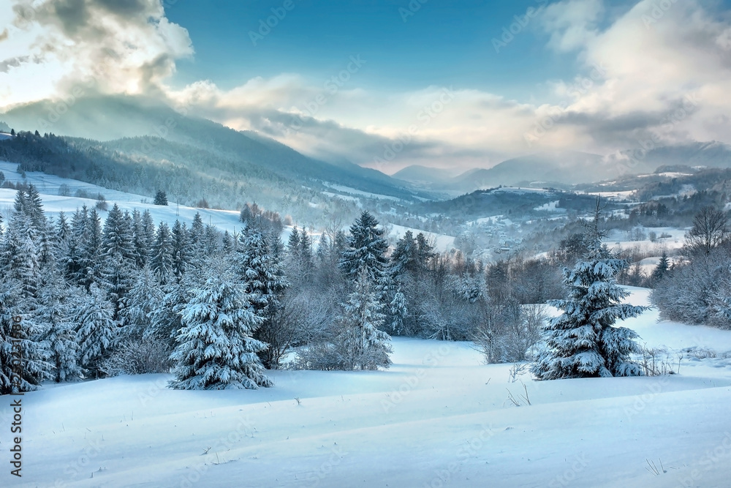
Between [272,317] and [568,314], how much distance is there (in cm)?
1393

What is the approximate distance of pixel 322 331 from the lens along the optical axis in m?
24.9

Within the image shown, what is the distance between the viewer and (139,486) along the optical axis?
493 centimetres

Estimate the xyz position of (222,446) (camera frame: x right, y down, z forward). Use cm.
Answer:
(-236, 334, 659)

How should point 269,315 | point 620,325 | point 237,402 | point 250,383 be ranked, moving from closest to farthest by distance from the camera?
1. point 237,402
2. point 250,383
3. point 269,315
4. point 620,325

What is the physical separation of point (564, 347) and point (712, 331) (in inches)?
815

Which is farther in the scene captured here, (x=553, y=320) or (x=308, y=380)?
(x=308, y=380)

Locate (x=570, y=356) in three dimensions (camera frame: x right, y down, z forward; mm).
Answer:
(6369, 3497, 12398)

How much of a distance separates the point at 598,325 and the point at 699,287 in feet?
79.1

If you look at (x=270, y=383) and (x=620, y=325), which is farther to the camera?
(x=620, y=325)

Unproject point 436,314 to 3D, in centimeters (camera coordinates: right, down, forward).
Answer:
(726, 715, 4069)

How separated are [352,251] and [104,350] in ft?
76.1

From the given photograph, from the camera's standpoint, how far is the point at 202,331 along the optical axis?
14250mm

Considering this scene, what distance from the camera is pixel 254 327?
16.5 m

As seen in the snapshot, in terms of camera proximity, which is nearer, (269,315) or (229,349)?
(229,349)

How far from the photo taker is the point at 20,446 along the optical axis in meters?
7.12

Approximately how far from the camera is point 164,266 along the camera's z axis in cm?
4353

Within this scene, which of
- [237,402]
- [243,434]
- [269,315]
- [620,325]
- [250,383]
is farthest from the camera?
[620,325]

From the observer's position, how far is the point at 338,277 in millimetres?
44875

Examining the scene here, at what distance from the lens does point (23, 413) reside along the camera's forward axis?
1111 centimetres

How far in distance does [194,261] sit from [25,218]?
28048mm

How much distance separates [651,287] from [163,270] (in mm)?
65294

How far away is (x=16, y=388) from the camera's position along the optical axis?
1455cm
